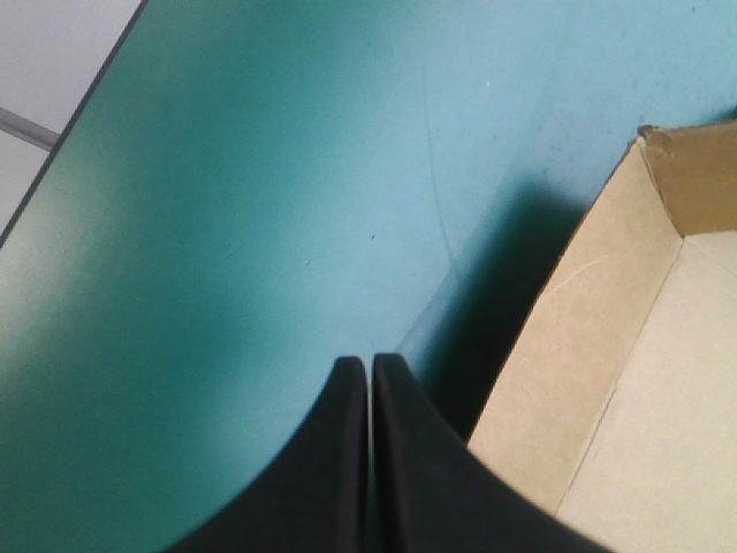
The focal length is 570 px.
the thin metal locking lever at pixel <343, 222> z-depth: not in this picture
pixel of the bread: no bread in this image
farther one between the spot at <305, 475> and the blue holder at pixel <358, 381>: blue holder not found
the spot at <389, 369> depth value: 11 centimetres
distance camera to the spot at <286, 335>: 27 centimetres
